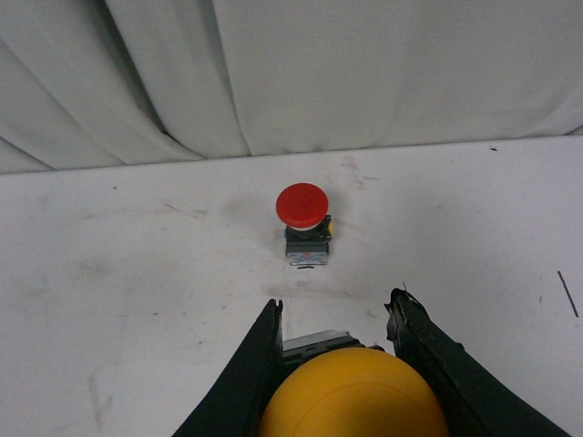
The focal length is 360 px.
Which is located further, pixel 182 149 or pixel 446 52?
pixel 182 149

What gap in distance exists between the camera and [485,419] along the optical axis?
0.193 ft

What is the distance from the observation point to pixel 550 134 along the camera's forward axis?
14.04 inches

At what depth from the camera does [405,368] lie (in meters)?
0.073

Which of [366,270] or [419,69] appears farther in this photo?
[366,270]

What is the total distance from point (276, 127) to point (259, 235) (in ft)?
0.333

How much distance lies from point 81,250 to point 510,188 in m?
0.415

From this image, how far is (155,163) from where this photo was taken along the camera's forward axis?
395 millimetres

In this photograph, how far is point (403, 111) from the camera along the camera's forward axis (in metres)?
0.321

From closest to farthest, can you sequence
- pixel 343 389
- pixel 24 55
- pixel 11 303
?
pixel 343 389
pixel 24 55
pixel 11 303

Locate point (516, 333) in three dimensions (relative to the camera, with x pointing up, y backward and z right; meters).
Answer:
(-0.083, -0.271, 0.169)

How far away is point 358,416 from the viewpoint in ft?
0.215

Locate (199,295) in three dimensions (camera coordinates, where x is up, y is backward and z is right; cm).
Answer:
(-6.3, -31.3, -8.0)

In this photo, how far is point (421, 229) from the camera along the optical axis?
1.065ft

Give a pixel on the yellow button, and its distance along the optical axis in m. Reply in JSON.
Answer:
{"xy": [354, 398], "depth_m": 0.067}

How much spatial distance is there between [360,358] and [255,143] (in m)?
0.312

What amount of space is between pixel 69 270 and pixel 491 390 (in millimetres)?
370

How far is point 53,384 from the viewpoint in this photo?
0.939 ft
